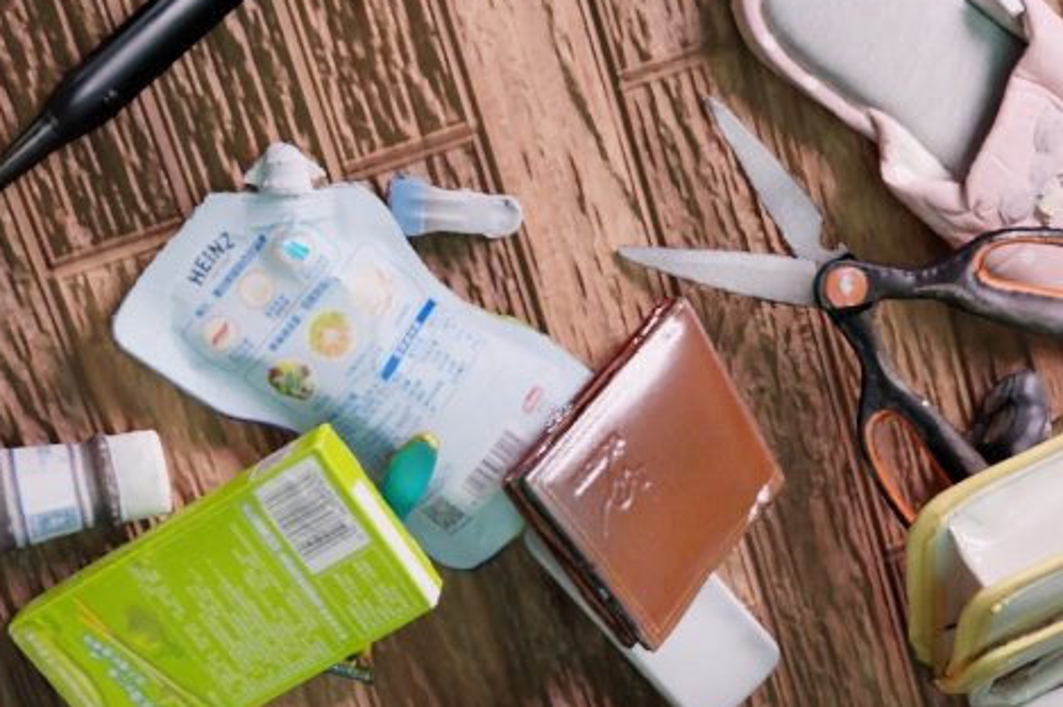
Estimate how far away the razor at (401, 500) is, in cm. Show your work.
Edges: (420, 433), (349, 680)
Actual size across the line of sight ≈ 10.7 cm
Size in the image = √((420 − 349)² + (680 − 433)²) = 257 px
Focal length ≈ 2080 px
Depth = focal length × actual size ÷ size in the image = 2080 × 10.7 ÷ 257 = 86.6 cm
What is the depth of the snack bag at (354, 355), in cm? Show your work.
Edges: (138, 276), (521, 534)
Actual size across the line of sight ≈ 19.2 cm
Size in the image = √((521 − 138)² + (534 − 276)²) = 462 px
Depth = focal length × actual size ÷ size in the image = 2080 × 19.2 ÷ 462 = 86.4 cm
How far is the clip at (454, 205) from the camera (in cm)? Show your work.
Edges: (385, 201), (519, 229)
Actual size across the line of sight ≈ 5.7 cm
Size in the image = √((519 − 385)² + (229 − 201)²) = 137 px
Depth = focal length × actual size ÷ size in the image = 2080 × 5.7 ÷ 137 = 86.5 cm
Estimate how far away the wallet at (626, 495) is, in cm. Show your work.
Edges: (684, 299), (646, 648)
Actual size across the line of sight ≈ 15.1 cm
Size in the image = √((684 − 646)² + (648 − 299)²) = 351 px
Depth = focal length × actual size ÷ size in the image = 2080 × 15.1 ÷ 351 = 89.5 cm
